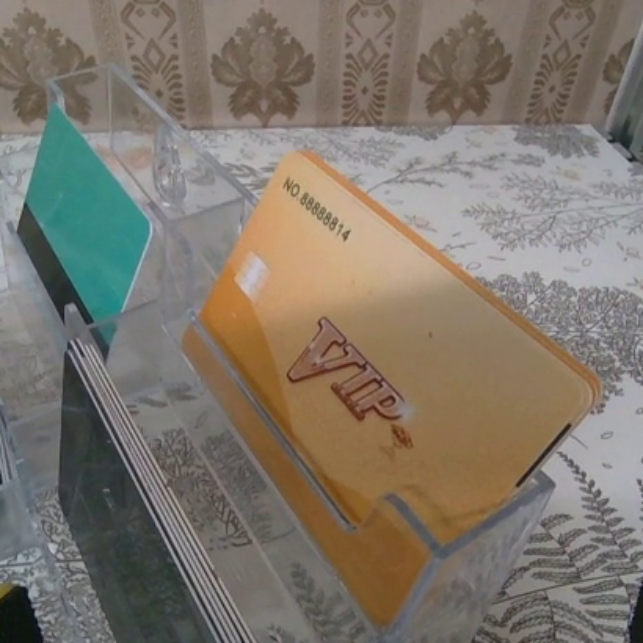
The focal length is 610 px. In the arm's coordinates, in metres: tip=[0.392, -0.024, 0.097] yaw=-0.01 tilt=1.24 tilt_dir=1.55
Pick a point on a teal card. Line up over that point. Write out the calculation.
Teal card: at (85, 234)
Going straight down, the gripper lands at: (334, 639)
Error right in the image: about -0.068 m
Error up in the image: about 0.108 m
Image right, in the arm's axes = (cos(yaw), sin(yaw)) = (cos(-0.01), sin(-0.01)) = (1.000, -0.010)
Image up, in the arm's axes = (-sin(yaw), cos(yaw)) = (0.010, 1.000)
Move = error right * image right + error up * image up = -0.068 * (1.000, -0.010) + 0.108 * (0.010, 1.000) = (-0.067, 0.109) m
Target = tip + move = (0.392, -0.024) + (-0.067, 0.109) = (0.325, 0.085) m
Distance to move = sqrt((-0.067)^2 + 0.109^2) = 0.128 m
Lined up already (within 0.02 m)? 0.128 >= 0.02, so no
